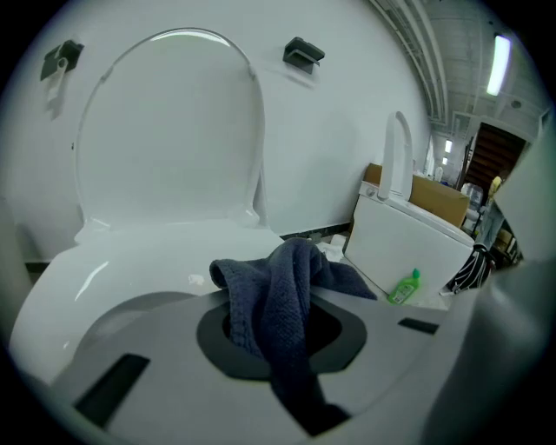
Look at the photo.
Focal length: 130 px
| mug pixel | No mug visible |
